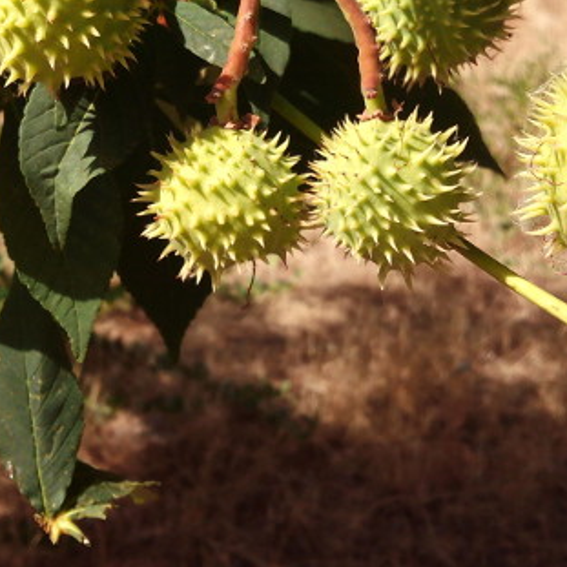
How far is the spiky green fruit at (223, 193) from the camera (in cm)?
27.2
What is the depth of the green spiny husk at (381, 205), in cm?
26.8
